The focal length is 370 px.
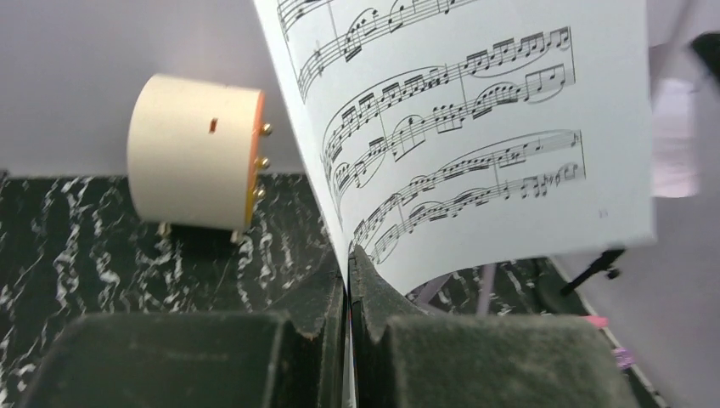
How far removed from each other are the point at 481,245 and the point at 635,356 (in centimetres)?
77.6

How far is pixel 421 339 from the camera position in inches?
1.26

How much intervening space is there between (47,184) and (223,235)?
33.1 cm

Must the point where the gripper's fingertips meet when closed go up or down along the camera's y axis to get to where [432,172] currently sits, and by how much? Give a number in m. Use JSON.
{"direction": "up", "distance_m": 0.036}

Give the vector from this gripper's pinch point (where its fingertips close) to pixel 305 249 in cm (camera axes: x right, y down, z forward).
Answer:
(-9.2, 6.4, 56.9)

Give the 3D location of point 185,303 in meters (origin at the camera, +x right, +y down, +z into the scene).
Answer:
(-0.268, 0.154, 0.583)

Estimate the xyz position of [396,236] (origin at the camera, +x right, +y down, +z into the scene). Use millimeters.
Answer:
(23, 16, 201)

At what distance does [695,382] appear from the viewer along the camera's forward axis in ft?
2.248

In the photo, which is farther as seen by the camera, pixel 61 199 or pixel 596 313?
pixel 596 313

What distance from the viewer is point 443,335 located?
0.032 meters

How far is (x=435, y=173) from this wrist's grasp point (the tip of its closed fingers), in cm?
7.3

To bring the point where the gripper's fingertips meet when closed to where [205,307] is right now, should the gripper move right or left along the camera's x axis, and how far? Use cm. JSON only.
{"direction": "left", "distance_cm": 23.5}

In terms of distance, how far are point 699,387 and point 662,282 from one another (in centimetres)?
19.3

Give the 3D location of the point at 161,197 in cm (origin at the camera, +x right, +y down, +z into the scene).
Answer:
(-28.2, -1.5, 53.7)

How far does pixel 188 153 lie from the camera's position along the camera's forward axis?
51.1 cm

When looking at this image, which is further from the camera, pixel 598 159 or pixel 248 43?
pixel 248 43

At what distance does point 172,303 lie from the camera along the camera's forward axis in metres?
0.576

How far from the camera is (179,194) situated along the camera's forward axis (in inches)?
21.05

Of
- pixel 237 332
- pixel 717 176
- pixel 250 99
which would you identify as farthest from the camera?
pixel 717 176

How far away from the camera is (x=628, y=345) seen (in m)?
0.751

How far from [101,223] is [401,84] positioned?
0.664 meters

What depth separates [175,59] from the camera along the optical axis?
24.47 inches

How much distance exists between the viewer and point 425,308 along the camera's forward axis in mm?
698

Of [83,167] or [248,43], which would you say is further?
[83,167]

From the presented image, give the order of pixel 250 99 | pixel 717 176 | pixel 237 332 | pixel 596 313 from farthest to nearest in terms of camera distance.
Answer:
pixel 596 313 → pixel 717 176 → pixel 250 99 → pixel 237 332

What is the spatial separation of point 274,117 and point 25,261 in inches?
19.04

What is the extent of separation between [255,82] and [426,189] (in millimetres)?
598
